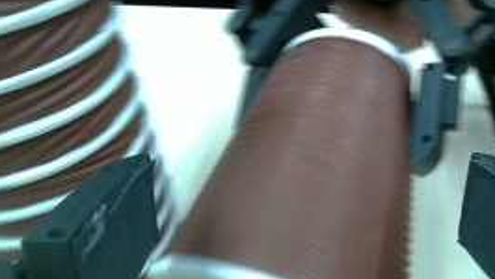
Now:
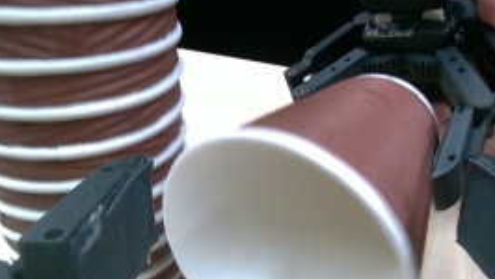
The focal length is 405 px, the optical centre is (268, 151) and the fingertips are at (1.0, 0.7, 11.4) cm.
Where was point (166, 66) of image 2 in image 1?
[109, 61]
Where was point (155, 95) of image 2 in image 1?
[104, 97]
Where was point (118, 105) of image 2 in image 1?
[63, 118]
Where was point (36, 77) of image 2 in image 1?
out of view
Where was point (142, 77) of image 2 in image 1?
[83, 81]
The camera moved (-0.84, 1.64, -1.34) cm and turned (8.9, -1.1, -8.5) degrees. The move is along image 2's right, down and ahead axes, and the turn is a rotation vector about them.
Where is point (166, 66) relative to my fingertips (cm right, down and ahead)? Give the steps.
Match in image 1: (109, 61)
Lens distortion: small
Corrected for the turn = (109, 61) rotated by (-8.9, 1.1, 8.5) degrees = (132, 104)
Parallax in y = 104 - 66 = 38 px
Pixels from centre = 104 - 151 = -47 px
Depth = (focal length * move down - pixels from centre * move ahead) / parallax = (405 * 1.64 - (-47) * (-1.34)) / 38 = (664.2 - 62.98) / 38 = 601.22 / 38 = 15.8 cm
Right of the camera = (x - centre x) * depth / focal length = (166 - 268) * 15.8 / 405 = -4.0 cm
Down from the camera = (y - centre y) * depth / focal length = (66 - 151) * 15.8 / 405 = -3.3 cm
Offset = (right, down, depth) - fingertips = (-4.0, -3.3, 15.8) - (1.0, 0.7, 11.4) = (-5.0, -4.0, 4.4) cm
Between the fingers? no
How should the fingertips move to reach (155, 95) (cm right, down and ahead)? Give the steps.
Match in image 1: (104, 97)
Lens distortion: small
Corrected for the turn = (104, 97) rotated by (-8.9, 1.1, 8.5) degrees = (120, 138)
Parallax in y = 138 - 95 = 43 px
Pixels from centre = 138 - 151 = -13 px
Depth = (focal length * move down - pixels from centre * move ahead) / parallax = (405 * 1.64 - (-13) * (-1.34)) / 43 = (664.2 - 17.42) / 43 = 646.78 / 43 = 15.0 cm
Right of the camera = (x - centre x) * depth / focal length = (155 - 268) * 15.0 / 405 = -4.2 cm
Down from the camera = (y - centre y) * depth / focal length = (95 - 151) * 15.0 / 405 = -2.1 cm
Offset = (right, down, depth) - fingertips = (-4.2, -2.1, 15.0) - (1.0, 0.7, 11.4) = (-5.2, -2.8, 3.6) cm
Between the fingers? no
